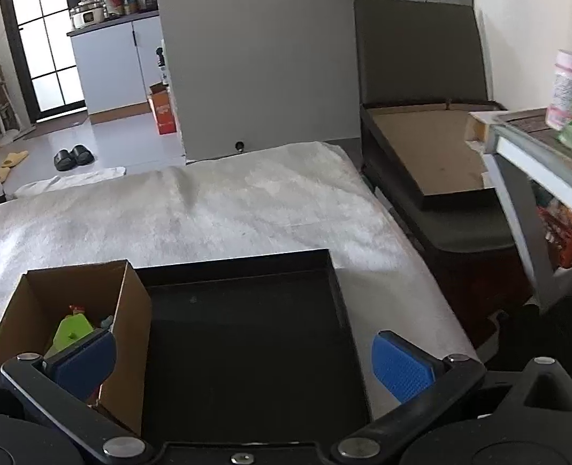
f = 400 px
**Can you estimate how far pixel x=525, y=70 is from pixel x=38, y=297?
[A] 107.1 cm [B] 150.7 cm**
[A]

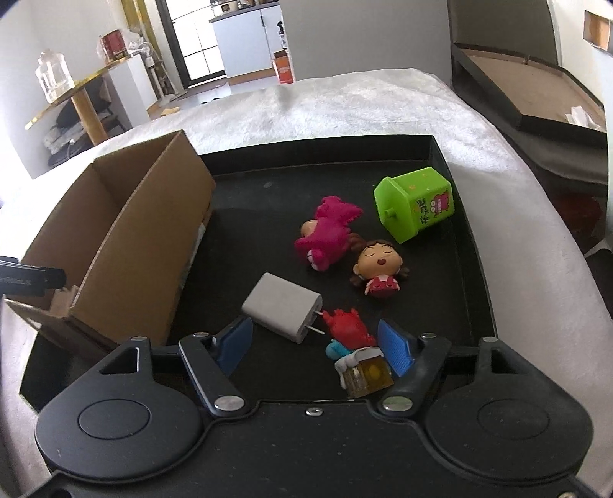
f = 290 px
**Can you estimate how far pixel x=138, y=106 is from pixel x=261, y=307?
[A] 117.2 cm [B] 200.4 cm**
[B]

